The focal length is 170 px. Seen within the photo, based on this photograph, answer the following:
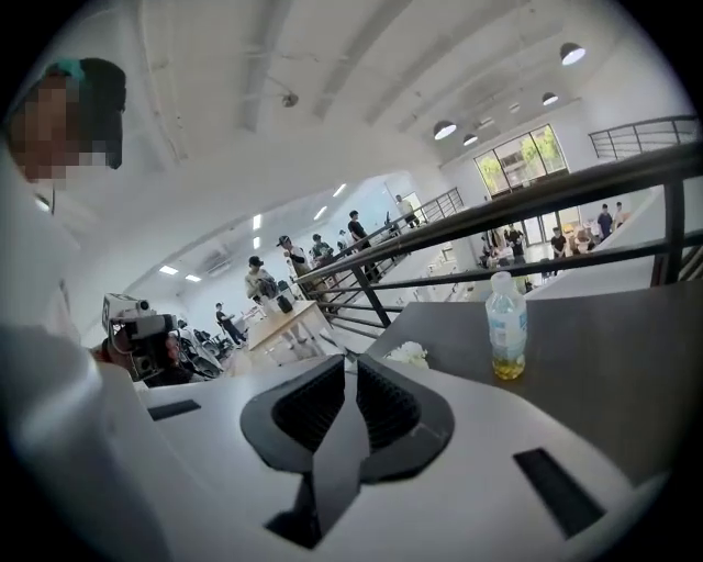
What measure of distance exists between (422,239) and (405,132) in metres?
5.887

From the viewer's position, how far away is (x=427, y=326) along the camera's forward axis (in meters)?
0.520

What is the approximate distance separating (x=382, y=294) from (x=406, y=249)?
2.604 m

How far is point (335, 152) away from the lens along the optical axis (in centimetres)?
290.7

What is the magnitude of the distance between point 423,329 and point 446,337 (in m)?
0.094

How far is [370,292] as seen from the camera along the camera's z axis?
3.731ft

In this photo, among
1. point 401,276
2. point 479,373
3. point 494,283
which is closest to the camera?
point 494,283

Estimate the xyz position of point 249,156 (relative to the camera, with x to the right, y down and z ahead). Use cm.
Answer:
(-158.6, -189.1, 203.8)

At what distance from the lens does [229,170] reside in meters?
1.873

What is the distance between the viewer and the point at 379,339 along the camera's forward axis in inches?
23.30

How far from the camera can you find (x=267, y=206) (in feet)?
7.255

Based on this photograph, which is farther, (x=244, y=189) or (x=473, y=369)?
(x=244, y=189)

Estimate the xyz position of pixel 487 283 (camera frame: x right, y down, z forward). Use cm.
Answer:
(465.9, 25.1, 474.3)

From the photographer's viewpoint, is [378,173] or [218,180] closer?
[218,180]

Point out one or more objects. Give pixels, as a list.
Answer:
- plastic bottle (506, 327)

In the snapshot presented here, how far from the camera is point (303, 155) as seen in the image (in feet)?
8.328

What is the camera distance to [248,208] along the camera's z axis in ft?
6.733

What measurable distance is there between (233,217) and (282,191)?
0.861 meters
